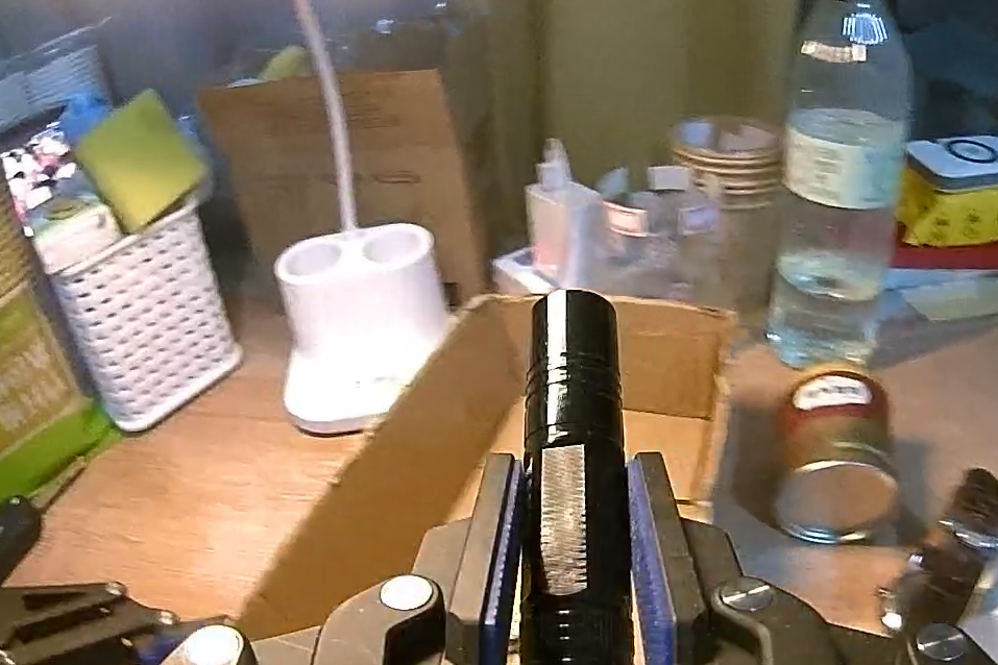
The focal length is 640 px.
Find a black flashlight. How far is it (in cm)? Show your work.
Position in the image: (574, 456)
Opposite edges: (524, 495), (628, 495)
Span in pixels = 628 - 524 = 104 px
Real span ~ 1.8 cm
Distance from the camera = focal length * real span / span in pixels = 640 * 1.8 / 104 = 11.1 cm
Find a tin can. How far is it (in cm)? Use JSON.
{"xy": [834, 456], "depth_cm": 23.2}
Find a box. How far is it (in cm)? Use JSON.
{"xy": [373, 466], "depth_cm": 23.3}
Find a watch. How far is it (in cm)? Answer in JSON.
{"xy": [963, 539], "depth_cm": 18.1}
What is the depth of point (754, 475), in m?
0.291
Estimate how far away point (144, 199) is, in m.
0.286
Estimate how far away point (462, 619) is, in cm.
7.4
